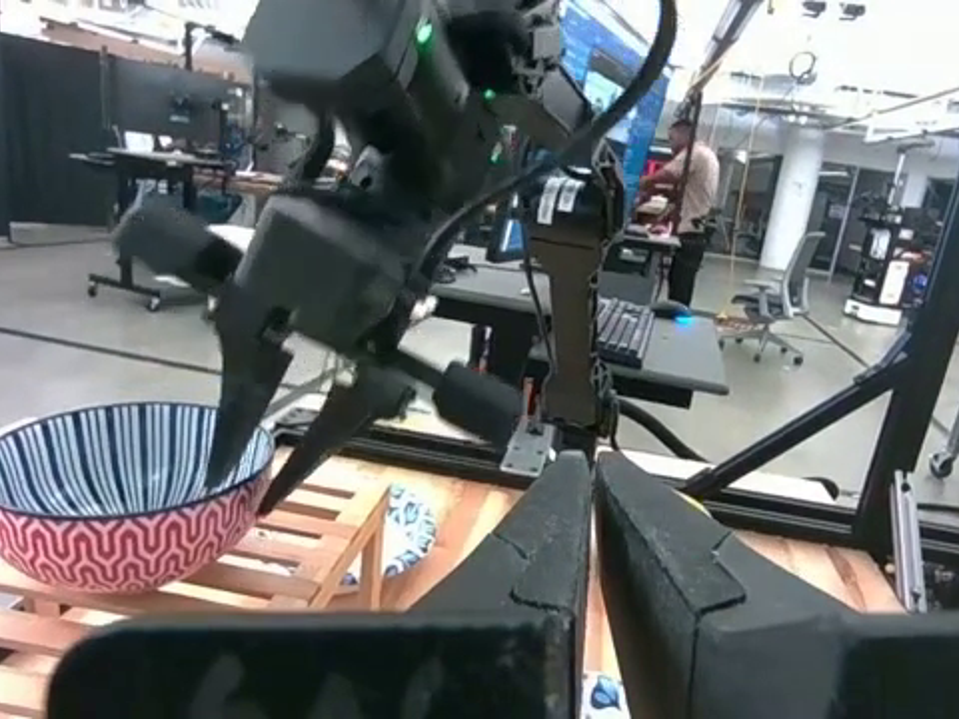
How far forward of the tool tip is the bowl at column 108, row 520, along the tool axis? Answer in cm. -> 11.2cm
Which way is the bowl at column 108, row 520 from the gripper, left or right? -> left
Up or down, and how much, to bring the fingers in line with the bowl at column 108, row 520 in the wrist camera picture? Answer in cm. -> down 8.3cm
